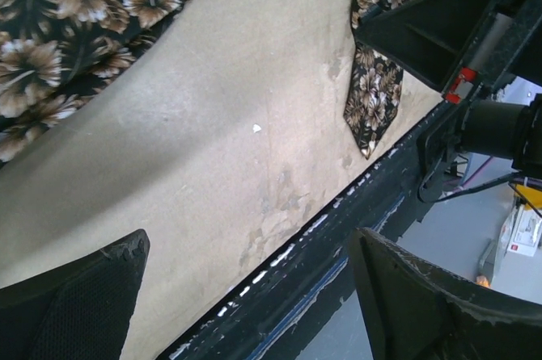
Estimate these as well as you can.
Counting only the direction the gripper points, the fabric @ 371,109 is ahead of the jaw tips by 16.0 cm.
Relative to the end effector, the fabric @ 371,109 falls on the right.
